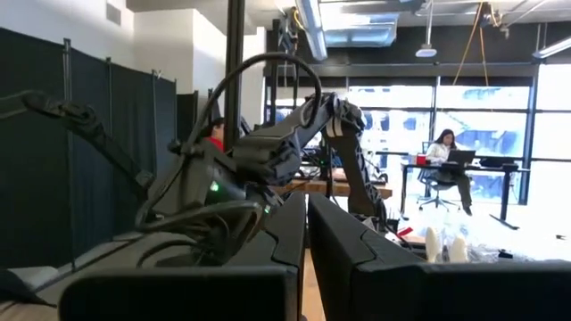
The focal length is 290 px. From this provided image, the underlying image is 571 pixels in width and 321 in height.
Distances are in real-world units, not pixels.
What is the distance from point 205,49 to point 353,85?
86.55 inches

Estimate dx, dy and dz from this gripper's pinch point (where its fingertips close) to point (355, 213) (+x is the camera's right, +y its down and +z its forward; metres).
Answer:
(0.167, 0.119, 0.607)

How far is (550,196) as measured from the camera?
385.5 centimetres

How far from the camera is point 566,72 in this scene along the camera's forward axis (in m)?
3.67

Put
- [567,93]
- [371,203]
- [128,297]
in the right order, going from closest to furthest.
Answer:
[128,297], [371,203], [567,93]

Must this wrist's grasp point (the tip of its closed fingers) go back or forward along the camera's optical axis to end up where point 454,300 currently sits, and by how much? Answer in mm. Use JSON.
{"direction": "back", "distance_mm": 74}

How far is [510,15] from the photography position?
3.55m

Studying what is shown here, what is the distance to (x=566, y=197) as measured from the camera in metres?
3.81

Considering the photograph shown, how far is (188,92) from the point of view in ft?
12.30

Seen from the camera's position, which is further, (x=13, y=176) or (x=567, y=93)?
(x=567, y=93)

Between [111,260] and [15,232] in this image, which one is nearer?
[15,232]

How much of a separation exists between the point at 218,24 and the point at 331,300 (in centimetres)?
469.6

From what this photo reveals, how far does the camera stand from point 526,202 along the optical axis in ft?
12.88

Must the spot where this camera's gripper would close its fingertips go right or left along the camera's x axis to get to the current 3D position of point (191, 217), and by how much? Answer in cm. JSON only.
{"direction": "left", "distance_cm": 9.2}

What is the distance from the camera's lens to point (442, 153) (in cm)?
349.0

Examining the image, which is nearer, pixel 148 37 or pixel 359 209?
pixel 359 209

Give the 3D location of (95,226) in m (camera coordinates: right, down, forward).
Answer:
(-1.701, 0.627, 2.603)

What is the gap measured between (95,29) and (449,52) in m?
4.42

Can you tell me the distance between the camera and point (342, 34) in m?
3.81

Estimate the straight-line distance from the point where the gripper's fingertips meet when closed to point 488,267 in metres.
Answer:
0.07

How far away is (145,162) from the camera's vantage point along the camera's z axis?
10.534 feet

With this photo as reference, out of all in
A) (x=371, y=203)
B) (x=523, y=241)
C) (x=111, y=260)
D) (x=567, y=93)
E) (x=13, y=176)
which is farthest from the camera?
(x=567, y=93)

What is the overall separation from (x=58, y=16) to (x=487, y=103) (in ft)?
17.00

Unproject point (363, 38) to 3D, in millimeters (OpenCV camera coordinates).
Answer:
(1060, -1582, 3835)

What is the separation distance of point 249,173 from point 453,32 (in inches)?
180.95

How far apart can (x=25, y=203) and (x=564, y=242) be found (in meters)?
4.73

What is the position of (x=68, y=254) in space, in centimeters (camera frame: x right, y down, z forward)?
(-171.9, 77.3, 228.8)
